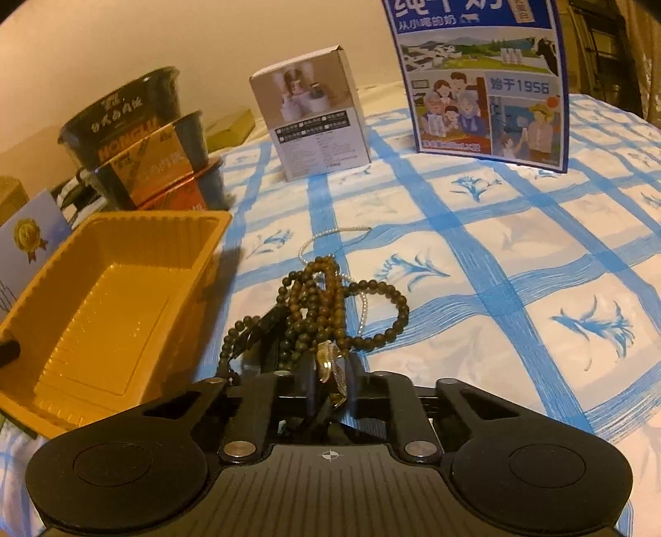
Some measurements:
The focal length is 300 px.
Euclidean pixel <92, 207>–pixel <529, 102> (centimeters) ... 101.8
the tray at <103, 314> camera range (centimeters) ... 29.5
